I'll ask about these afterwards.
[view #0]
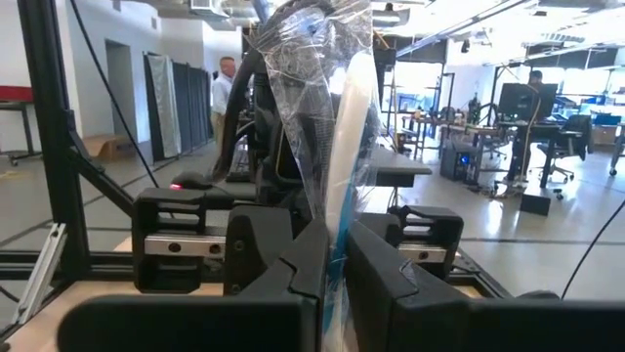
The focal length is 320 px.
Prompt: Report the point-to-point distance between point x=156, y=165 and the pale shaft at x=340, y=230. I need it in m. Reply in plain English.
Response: Somewhere around 5.03 m.

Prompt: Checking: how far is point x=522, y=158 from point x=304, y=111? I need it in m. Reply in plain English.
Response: ~4.91 m

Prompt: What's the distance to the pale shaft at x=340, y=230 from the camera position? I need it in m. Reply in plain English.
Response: 0.10 m or so.

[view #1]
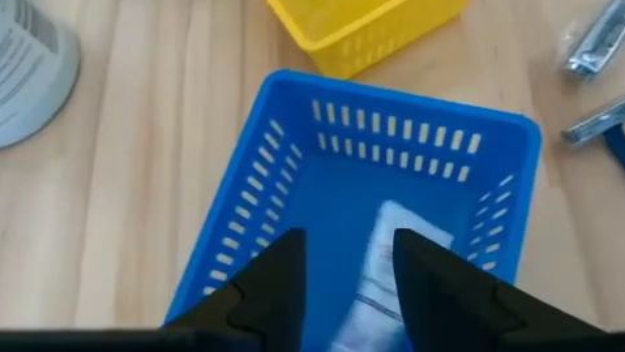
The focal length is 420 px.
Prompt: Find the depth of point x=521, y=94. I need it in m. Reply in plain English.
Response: Point x=521, y=94 sits about 0.22 m away.

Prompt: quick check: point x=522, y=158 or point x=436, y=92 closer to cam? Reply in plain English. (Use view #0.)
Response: Point x=522, y=158 is in front.

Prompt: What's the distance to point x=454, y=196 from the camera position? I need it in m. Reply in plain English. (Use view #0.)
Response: Somewhere near 4.17 m.

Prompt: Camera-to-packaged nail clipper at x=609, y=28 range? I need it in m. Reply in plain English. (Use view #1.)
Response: Close to 0.22 m.

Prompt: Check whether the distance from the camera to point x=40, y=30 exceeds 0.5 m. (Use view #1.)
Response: No

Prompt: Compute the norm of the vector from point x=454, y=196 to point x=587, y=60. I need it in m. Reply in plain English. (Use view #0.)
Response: My estimate is 2.84 m.

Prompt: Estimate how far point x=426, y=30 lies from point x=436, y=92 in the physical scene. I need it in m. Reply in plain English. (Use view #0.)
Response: Roughly 0.97 m in a straight line.

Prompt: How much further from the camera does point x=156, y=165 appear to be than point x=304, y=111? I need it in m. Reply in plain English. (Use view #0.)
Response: Roughly 4.48 m.

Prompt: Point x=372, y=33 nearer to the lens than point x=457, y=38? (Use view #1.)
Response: Yes

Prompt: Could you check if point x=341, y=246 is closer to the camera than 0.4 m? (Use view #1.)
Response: Yes

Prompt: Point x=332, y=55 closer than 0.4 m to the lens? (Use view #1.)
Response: Yes

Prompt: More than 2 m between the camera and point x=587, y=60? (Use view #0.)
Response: Yes

